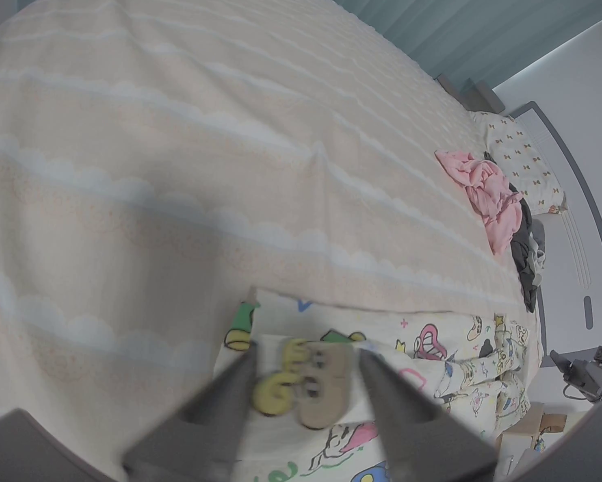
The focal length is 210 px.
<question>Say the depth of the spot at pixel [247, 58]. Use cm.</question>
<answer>18.5 centimetres.</answer>
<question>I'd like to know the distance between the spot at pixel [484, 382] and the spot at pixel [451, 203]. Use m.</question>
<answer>0.274 metres.</answer>
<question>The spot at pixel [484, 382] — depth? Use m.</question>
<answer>0.178 metres.</answer>
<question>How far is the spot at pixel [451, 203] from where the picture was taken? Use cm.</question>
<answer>30.0 centimetres.</answer>
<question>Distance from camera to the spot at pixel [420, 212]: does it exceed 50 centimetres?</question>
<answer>No.</answer>
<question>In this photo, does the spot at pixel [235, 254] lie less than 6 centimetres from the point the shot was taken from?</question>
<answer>No.</answer>
